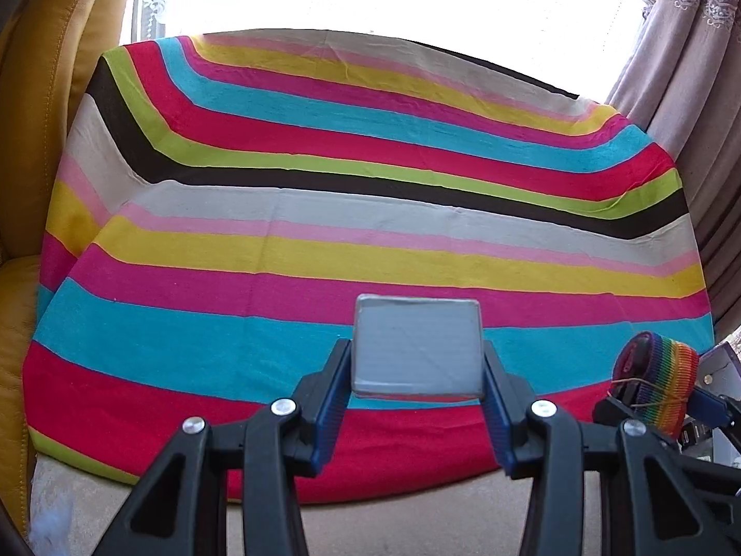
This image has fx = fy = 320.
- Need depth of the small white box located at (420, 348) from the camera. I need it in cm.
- 10.0 centimeters
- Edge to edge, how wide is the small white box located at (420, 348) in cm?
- 4.2 centimeters
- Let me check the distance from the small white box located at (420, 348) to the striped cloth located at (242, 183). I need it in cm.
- 30.2 centimeters
